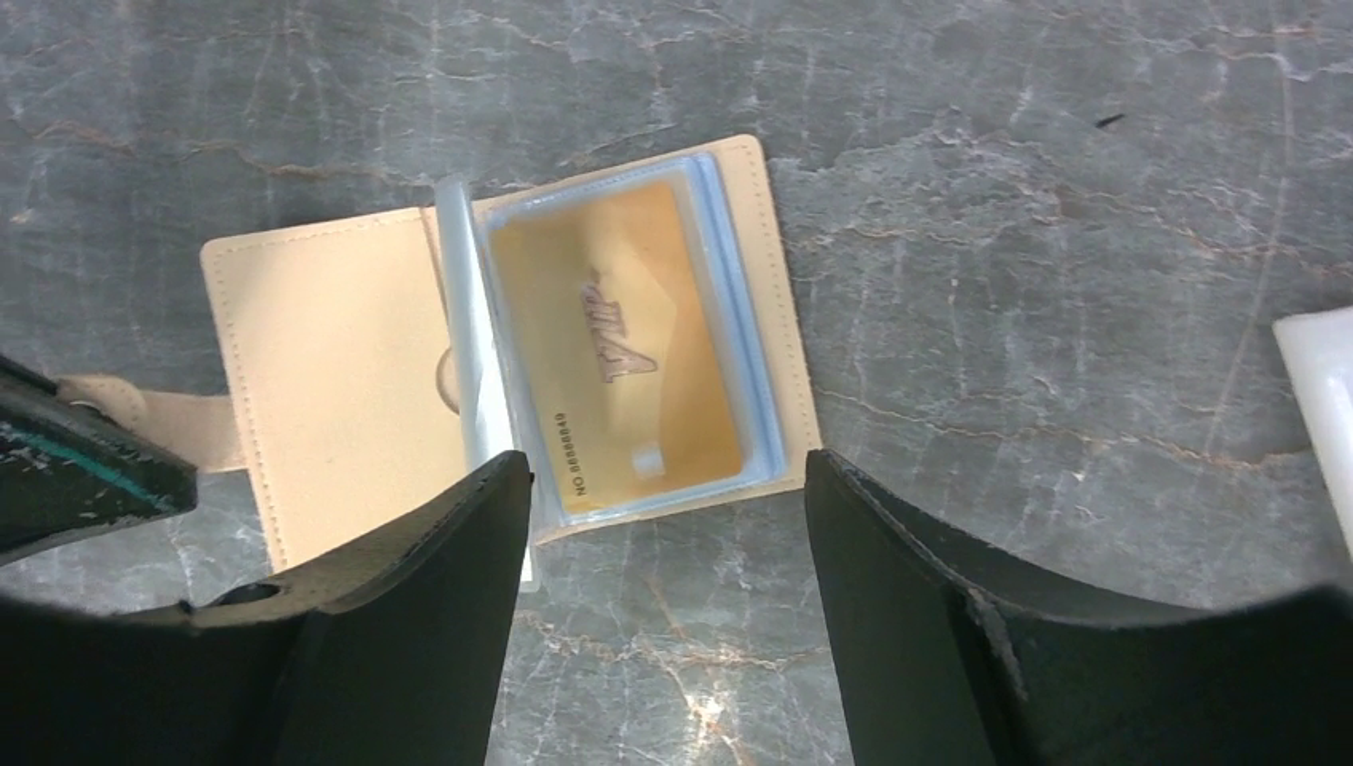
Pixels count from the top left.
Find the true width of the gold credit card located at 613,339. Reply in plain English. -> The breadth of the gold credit card located at 613,339 is about 5.5 cm.
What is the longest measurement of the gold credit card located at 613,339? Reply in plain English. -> The length of the gold credit card located at 613,339 is about 8.7 cm.
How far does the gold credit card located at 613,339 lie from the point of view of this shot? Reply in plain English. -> The z-distance from the camera to the gold credit card located at 613,339 is 20.3 cm.
